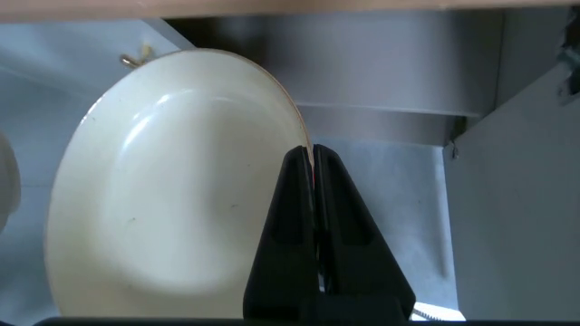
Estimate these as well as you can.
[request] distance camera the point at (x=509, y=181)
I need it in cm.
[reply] 38.7 centimeters
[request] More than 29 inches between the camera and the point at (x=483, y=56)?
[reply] No
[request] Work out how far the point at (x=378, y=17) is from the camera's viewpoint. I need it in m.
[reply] 0.563 meters
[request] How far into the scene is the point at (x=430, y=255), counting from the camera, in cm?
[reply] 84.2 centimeters
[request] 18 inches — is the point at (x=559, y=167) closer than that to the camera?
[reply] Yes
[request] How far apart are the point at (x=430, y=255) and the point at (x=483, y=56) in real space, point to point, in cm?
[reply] 56.6 centimeters
